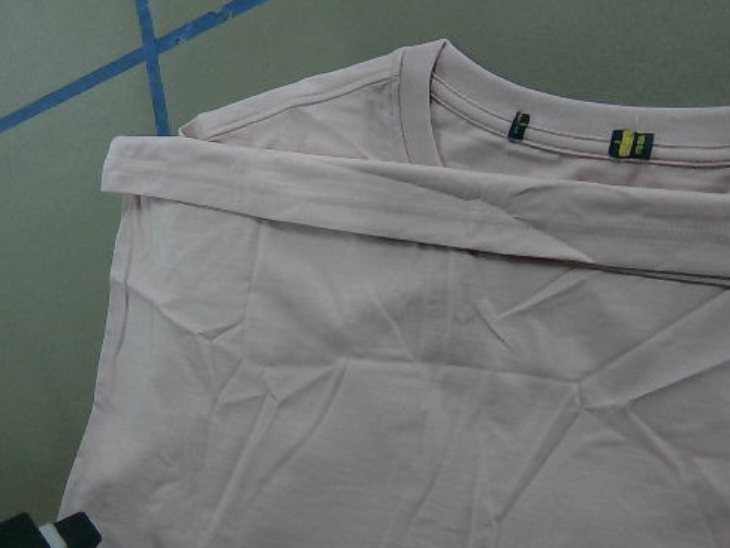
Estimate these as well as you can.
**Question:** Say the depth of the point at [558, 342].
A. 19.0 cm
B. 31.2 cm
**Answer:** B. 31.2 cm

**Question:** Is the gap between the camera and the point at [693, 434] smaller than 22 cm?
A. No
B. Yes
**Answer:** A. No

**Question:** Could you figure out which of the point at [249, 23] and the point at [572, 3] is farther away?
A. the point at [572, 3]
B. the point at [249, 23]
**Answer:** B. the point at [249, 23]

